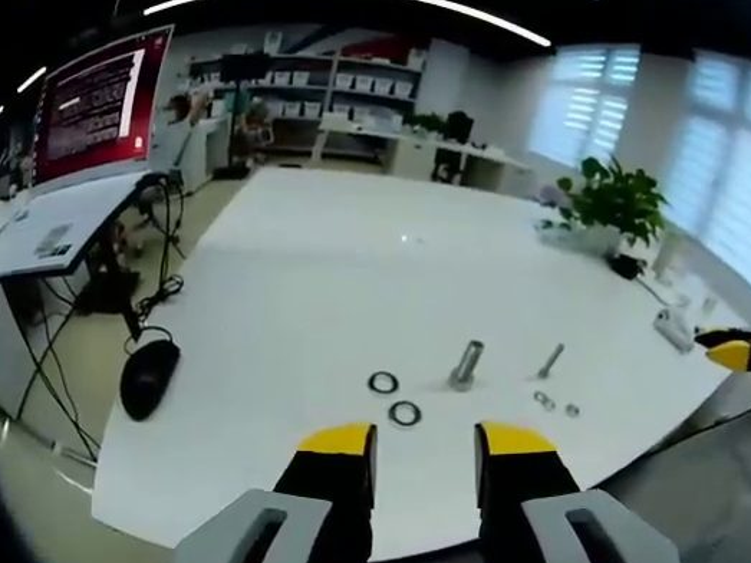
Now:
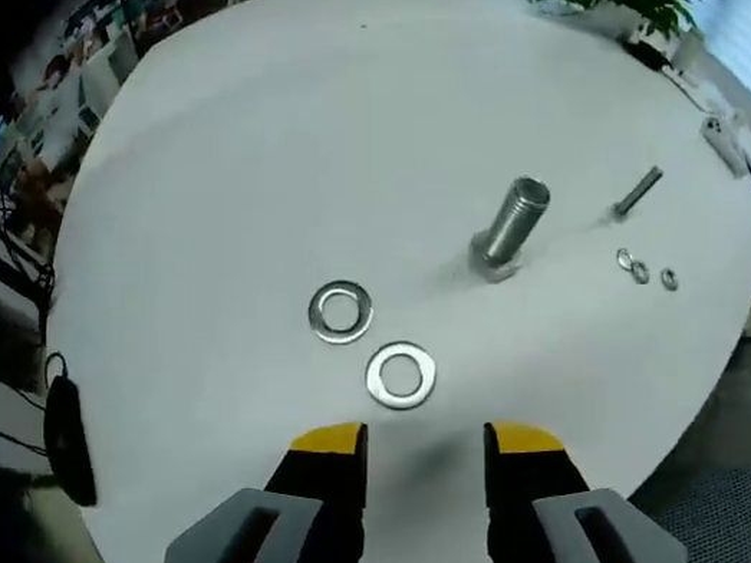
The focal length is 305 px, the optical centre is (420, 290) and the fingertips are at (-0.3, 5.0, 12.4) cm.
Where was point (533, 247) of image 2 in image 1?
[484, 380]
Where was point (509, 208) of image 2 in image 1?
[467, 351]
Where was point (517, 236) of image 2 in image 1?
[470, 367]
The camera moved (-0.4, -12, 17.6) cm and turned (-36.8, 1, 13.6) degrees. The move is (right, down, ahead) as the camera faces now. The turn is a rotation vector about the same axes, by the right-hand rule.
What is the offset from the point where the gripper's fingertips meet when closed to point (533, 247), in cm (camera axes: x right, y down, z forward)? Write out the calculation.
Same point in image 1: (484, 380)
Lens distortion: too large to triangulate
Depth ≈ 19.2 cm
Right of the camera ≈ 7.5 cm
Down from the camera ≈ -2.8 cm
Offset = (right, down, depth) − fingertips = (7.5, -2.8, 19.2) − (-0.3, 5.0, 12.4) = (7.8, -7.8, 6.8) cm
Is that point where the fingertips would close? no
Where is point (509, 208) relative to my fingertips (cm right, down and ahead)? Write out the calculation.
Same point in image 1: (467, 351)
Lens distortion: too large to triangulate
Depth ≈ 13.2 cm
Right of the camera ≈ 4.1 cm
Down from the camera ≈ -3.7 cm
Offset = (right, down, depth) − fingertips = (4.1, -3.7, 13.2) − (-0.3, 5.0, 12.4) = (4.4, -8.7, 0.8) cm
Is that point where the fingertips would close? no
